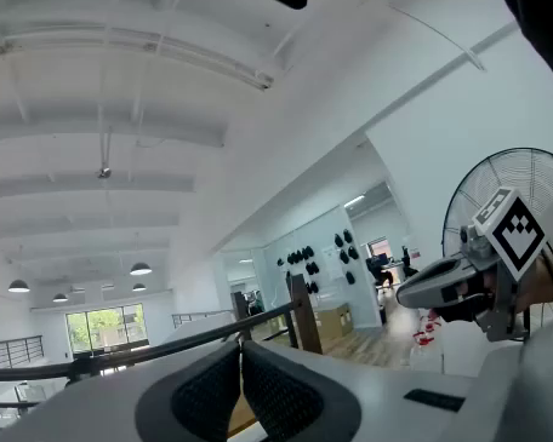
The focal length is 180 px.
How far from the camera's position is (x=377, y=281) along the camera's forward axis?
19.006 ft

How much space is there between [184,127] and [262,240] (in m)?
3.455

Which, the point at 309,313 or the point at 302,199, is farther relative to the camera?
the point at 302,199

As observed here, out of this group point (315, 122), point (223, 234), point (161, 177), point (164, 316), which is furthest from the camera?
point (164, 316)

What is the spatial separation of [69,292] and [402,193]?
7685mm

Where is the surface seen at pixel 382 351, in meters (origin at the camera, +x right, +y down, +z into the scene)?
(1.465, 1.599, 1.920)

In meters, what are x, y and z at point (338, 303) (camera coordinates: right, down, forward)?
(1.326, 1.624, 3.497)

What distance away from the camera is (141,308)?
4559 mm

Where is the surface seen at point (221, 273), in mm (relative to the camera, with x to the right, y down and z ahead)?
(-1237, 1179, 3902)

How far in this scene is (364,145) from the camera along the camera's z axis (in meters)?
3.293

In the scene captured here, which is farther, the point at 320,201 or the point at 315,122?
the point at 320,201

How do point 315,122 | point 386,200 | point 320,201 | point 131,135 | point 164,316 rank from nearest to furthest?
point 315,122
point 131,135
point 320,201
point 164,316
point 386,200

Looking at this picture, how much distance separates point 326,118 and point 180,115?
194.8 centimetres

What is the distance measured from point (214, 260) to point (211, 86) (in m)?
3.319

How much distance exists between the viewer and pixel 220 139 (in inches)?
111.27

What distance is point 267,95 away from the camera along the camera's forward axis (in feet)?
6.999

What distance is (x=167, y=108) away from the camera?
204.3cm

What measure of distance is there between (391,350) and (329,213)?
264.0 centimetres

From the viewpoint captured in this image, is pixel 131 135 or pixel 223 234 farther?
pixel 223 234

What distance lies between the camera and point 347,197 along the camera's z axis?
11.693ft

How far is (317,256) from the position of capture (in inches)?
155.68

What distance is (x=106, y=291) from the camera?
3889 millimetres

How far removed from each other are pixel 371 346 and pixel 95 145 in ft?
16.436
